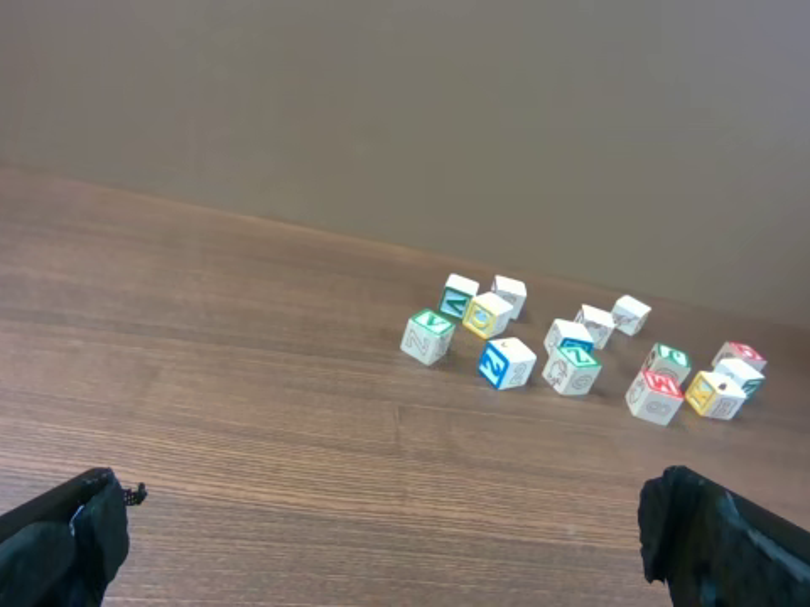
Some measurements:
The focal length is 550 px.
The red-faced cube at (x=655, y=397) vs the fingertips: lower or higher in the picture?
higher

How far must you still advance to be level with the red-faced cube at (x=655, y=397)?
29.4cm

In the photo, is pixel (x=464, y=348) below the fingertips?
no

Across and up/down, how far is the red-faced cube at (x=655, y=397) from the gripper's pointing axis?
21.4cm to the right and 19.0cm down

